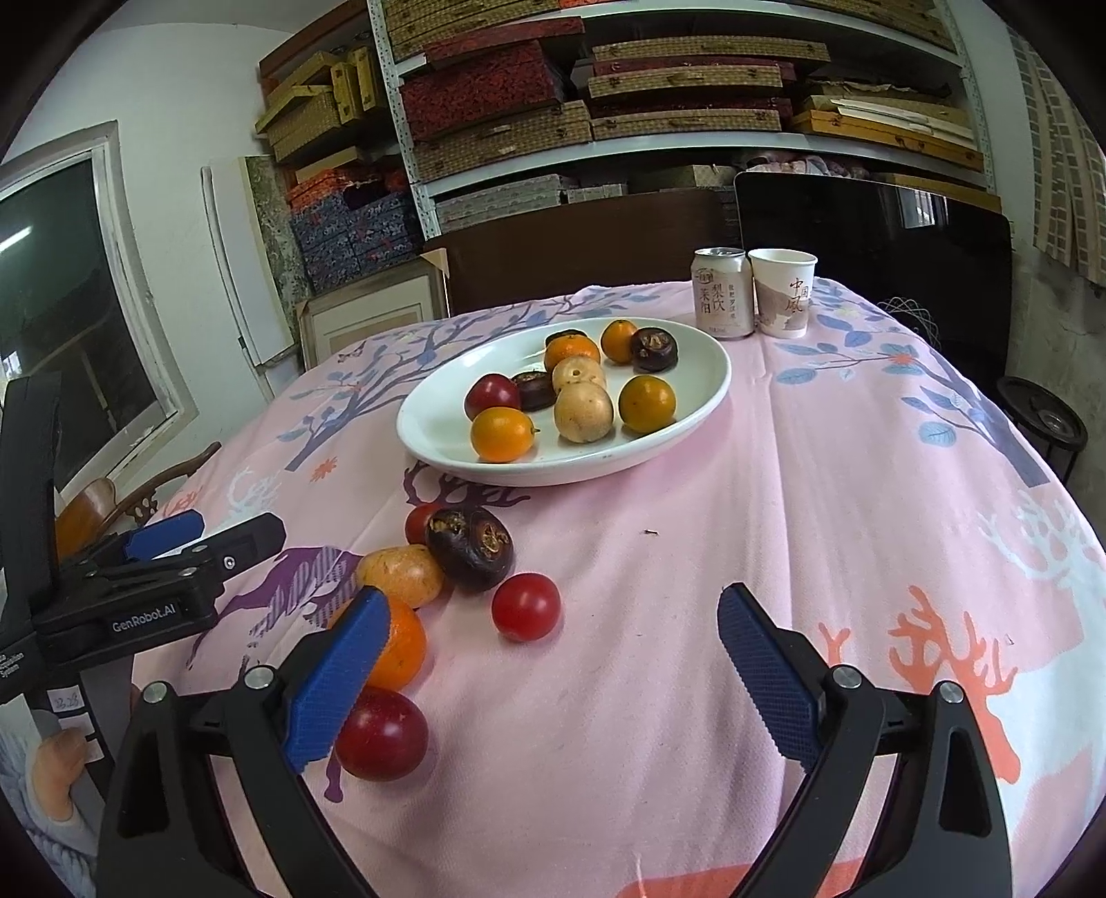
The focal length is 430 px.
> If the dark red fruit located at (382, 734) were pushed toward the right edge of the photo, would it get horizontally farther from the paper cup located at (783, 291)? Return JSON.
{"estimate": "no"}
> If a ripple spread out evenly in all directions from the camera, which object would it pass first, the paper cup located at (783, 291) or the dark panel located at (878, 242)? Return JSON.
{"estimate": "the paper cup"}
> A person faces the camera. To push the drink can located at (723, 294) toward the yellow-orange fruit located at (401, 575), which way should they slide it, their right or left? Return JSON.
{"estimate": "right"}
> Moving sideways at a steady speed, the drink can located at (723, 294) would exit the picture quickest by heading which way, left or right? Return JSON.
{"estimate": "right"}
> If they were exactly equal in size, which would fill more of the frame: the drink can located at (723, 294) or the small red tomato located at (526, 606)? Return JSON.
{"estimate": "the small red tomato"}
